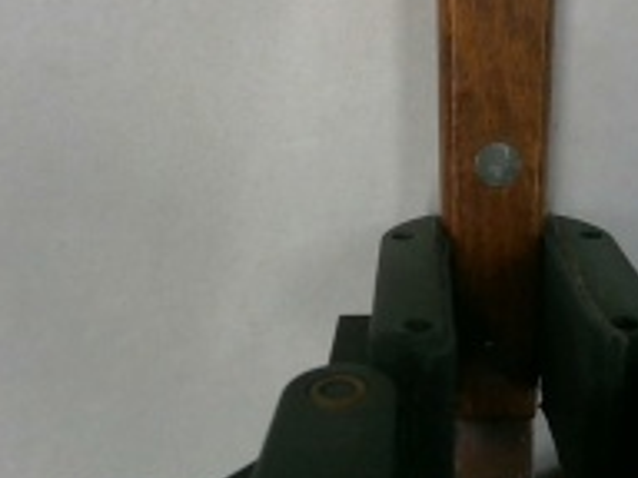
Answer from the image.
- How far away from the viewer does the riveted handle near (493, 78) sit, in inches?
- 3.1 inches
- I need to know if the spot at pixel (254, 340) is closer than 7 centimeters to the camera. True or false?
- false
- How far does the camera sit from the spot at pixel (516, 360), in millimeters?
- 87 millimeters
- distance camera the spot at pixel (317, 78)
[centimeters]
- 10.7 centimeters
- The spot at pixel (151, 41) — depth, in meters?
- 0.112 meters
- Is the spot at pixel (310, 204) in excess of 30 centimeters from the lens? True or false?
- false
